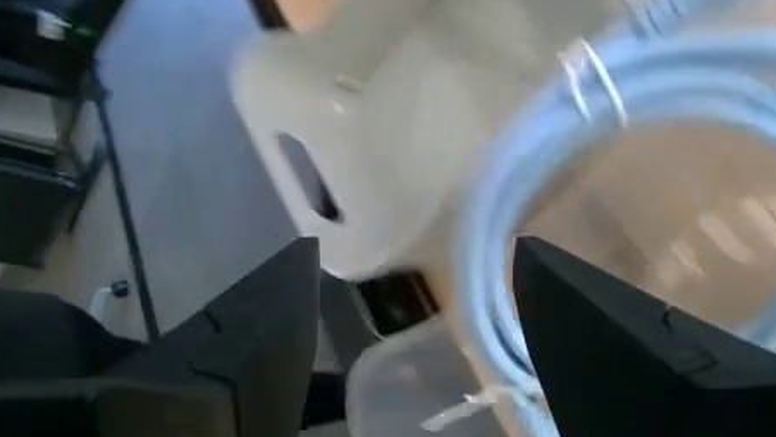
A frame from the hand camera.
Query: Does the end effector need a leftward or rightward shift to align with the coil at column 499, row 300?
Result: Right.
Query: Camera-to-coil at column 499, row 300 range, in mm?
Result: 181 mm.
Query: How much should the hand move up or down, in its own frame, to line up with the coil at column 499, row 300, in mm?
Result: Down 50 mm.
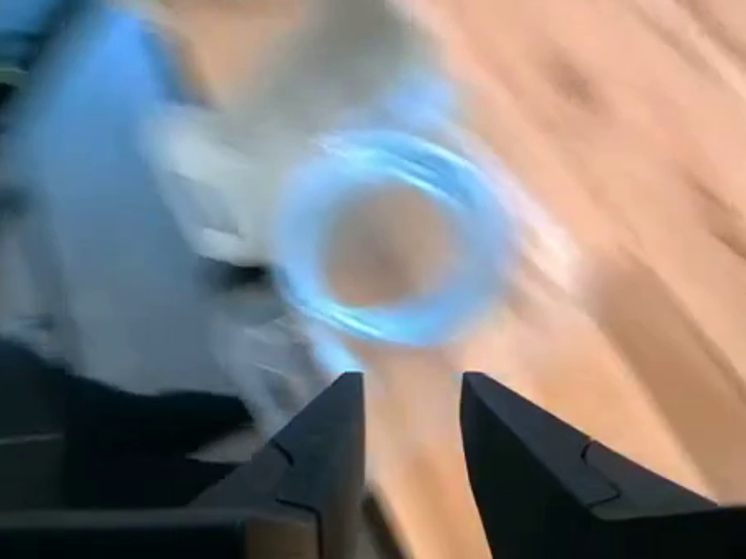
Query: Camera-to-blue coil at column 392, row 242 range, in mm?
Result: 380 mm.
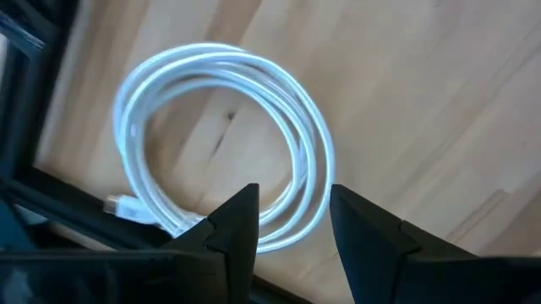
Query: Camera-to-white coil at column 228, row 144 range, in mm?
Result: 201 mm.
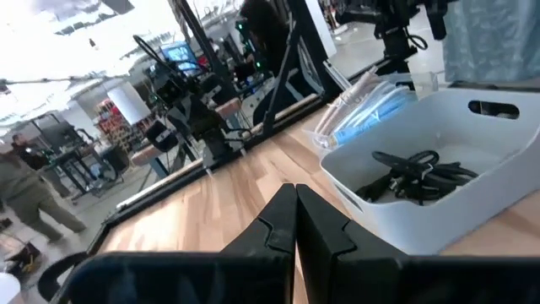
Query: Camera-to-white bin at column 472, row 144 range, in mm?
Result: 342 mm.
